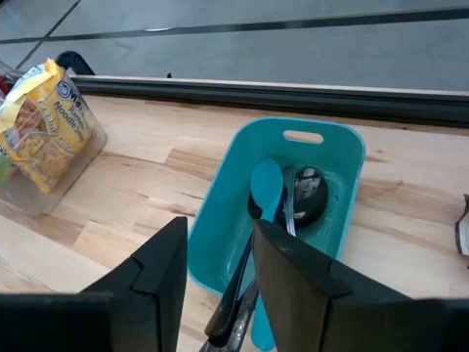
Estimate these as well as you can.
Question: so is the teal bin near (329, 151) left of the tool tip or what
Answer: nope

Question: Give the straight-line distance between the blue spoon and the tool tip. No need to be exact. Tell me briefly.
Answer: My estimate: 19 cm.

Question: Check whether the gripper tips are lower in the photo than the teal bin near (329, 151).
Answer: Yep.

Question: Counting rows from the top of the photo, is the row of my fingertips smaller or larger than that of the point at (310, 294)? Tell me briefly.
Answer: The row number is smaller for the fingertips.

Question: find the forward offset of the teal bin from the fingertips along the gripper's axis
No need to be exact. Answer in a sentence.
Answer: The teal bin is 17 cm ahead.

